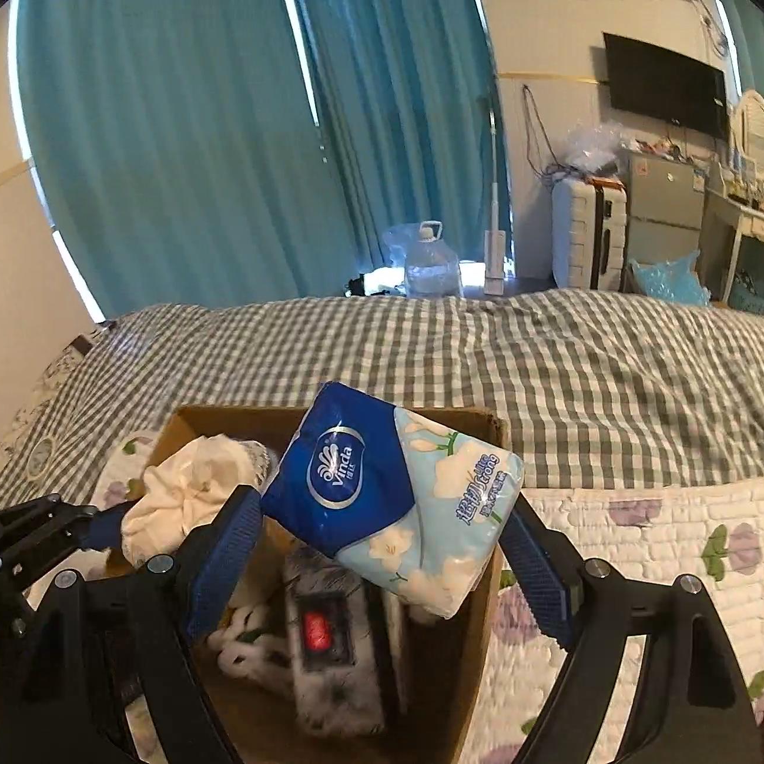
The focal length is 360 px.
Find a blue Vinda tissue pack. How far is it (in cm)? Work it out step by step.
Pixel: (406, 499)
Edge pixels: (354, 571), (430, 420)
Apparent size = √((430 - 354)² + (571 - 420)²) = 169 px
True size ≈ 5.0 cm
Distance = focal length · true size / apparent size = 360 · 5.0 / 169 = 10.7 cm
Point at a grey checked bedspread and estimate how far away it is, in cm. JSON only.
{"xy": [612, 391], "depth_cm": 27.3}
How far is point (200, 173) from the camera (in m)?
0.910
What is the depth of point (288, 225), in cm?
136.0
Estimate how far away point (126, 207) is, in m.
0.707
